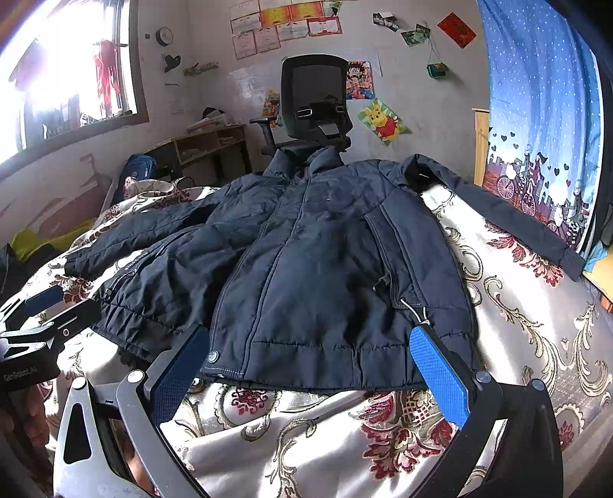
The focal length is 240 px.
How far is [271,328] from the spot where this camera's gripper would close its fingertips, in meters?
0.099

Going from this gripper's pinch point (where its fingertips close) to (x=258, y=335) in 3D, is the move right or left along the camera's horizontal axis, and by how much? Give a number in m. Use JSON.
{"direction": "left", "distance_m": 0.049}

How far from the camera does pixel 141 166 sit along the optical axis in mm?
868

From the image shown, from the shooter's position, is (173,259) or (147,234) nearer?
(173,259)

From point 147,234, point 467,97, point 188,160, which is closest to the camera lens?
point 147,234

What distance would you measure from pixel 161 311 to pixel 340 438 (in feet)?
0.745

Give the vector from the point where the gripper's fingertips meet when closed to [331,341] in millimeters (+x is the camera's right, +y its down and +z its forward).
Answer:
(20, 39, 76)

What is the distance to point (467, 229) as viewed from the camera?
0.305m

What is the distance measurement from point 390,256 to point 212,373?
248mm

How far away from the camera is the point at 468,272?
251 millimetres

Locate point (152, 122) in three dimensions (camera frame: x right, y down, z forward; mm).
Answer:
(-1081, -946, 1164)

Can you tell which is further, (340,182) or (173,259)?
(340,182)

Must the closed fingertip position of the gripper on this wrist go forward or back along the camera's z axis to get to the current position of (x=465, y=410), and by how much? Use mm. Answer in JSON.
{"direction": "back", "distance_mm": 79}

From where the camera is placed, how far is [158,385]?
60 millimetres

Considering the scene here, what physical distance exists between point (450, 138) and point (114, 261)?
2.480m

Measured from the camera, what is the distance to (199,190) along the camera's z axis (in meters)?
0.757

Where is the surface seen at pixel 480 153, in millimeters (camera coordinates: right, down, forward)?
(1099, -670, 1091)

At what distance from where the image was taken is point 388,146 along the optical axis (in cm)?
186.7

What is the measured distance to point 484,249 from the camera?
0.876ft

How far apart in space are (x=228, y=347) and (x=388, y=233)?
0.851 feet

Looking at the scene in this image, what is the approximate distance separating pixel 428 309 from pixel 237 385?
0.667ft

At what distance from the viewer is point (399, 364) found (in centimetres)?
18.0

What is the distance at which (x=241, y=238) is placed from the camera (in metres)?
0.363

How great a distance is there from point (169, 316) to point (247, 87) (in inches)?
86.43

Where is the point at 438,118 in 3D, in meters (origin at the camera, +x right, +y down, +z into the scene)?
(1.188, -1.274, 1.630)

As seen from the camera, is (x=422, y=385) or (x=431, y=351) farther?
(x=422, y=385)

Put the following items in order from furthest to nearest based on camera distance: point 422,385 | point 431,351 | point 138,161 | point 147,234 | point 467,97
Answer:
point 467,97 > point 138,161 > point 147,234 > point 422,385 > point 431,351
